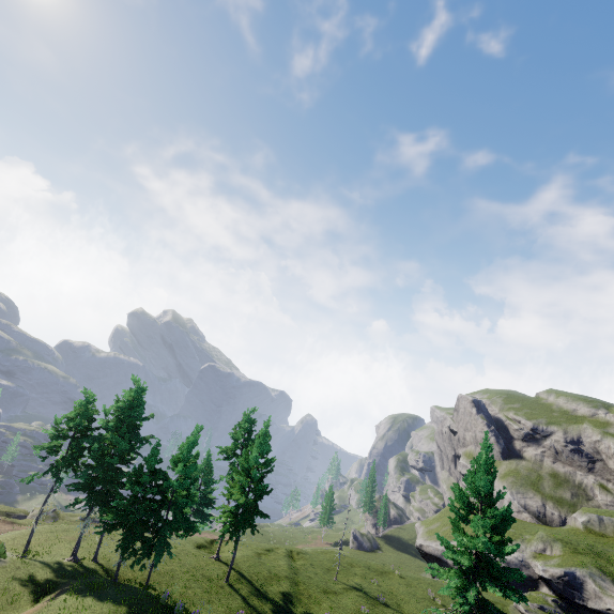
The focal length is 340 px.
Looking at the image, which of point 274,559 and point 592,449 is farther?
point 592,449

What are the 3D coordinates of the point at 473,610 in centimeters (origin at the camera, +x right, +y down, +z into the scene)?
(994, 1832, 2122)

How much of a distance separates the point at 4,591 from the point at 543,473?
72.5 meters

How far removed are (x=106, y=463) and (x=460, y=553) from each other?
26.0 metres

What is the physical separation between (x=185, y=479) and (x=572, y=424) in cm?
6989

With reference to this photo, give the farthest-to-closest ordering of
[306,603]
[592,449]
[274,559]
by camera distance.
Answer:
[592,449]
[274,559]
[306,603]

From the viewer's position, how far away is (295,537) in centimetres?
7714

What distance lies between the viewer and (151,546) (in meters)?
23.4

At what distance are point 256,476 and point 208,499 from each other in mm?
20694

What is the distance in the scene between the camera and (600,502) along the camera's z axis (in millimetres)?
55149

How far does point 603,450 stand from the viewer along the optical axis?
190 ft

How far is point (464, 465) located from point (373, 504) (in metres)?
22.1

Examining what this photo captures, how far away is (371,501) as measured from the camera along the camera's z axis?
78367 mm

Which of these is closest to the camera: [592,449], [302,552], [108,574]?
[108,574]

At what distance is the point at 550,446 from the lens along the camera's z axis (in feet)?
207

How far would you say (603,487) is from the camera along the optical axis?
5626cm

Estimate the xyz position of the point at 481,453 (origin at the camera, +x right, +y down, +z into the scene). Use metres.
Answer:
(11.47, 9.71, 23.13)

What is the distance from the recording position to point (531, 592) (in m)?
39.7

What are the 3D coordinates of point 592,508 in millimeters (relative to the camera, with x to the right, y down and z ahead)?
(39717, 28362, 49620)

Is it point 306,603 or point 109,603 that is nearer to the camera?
point 109,603

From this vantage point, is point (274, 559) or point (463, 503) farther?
point (274, 559)

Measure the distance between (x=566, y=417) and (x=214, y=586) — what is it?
68883 millimetres

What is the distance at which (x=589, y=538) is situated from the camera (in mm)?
44880
